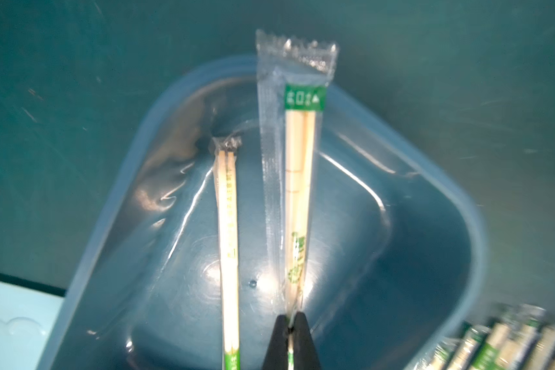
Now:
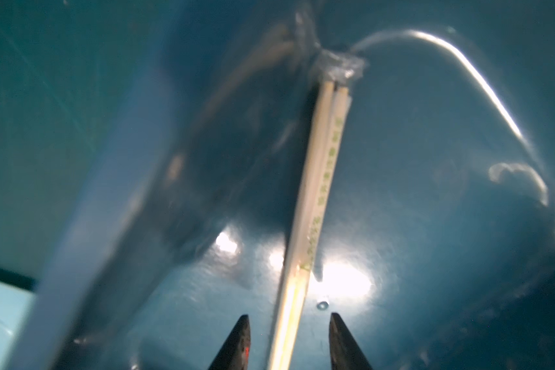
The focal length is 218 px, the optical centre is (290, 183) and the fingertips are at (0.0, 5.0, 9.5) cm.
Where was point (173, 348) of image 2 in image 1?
[156, 331]
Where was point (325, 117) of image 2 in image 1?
[222, 168]
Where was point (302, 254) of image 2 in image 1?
[227, 246]
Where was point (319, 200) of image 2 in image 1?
[228, 213]
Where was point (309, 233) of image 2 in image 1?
[228, 233]
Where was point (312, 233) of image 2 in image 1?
[229, 233]
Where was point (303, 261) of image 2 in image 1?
[229, 250]
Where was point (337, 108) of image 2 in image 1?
[228, 163]
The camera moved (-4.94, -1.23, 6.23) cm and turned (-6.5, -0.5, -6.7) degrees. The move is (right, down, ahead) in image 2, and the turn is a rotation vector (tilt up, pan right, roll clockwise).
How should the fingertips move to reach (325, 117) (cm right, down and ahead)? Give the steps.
In image 1: (222, 168)
Lens distortion: small
Without the rotation = (222, 168) rotated by (6.5, 0.5, 6.7) degrees = (227, 135)
Shift in x = 227 − 325 = -98 px
Pixels from centre = 227 − 290 = -63 px
Depth = (focal length × move right − pixels from centre × move ahead) ÷ shift = (218 × (-4.94) − (-63) × 6.23) ÷ (-98) = (-1076.92 − (-392.49)) ÷ (-98) = -684.43 ÷ (-98) = 7.0 cm
Right of the camera = (x − centre x) × depth ÷ focal length = (325 − 290) × 7.0 ÷ 218 = 1.1 cm
Down from the camera = (y − centre y) × depth ÷ focal length = (117 − 183) × 7.0 ÷ 218 = -2.1 cm
From the fingertips = (right, down, depth) − fingertips = (1.1, -2.1, 7.0) − (0.0, 5.0, 9.5) = (1.1, -7.1, -2.5) cm
Is that point where the fingertips would close? no
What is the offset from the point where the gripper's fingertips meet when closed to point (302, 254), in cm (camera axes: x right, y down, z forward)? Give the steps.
In image 1: (227, 246)
Lens distortion: small
Without the rotation = (227, 246) rotated by (6.5, 0.5, 6.7) degrees = (225, 212)
Shift in x = 225 − 302 = -77 px
Pixels from centre = 225 − 290 = -65 px
Depth = (focal length × move right − pixels from centre × move ahead) ÷ shift = (218 × (-4.94) − (-65) × 6.23) ÷ (-77) = (-1076.92 − (-404.95)) ÷ (-77) = -671.97 ÷ (-77) = 8.7 cm
Right of the camera ≈ 0.5 cm
Down from the camera ≈ 2.7 cm
From the fingertips = (right, down, depth) − fingertips = (0.5, 2.7, 8.7) − (0.0, 5.0, 9.5) = (0.5, -2.3, -0.8) cm
Is that point where the fingertips would close? no
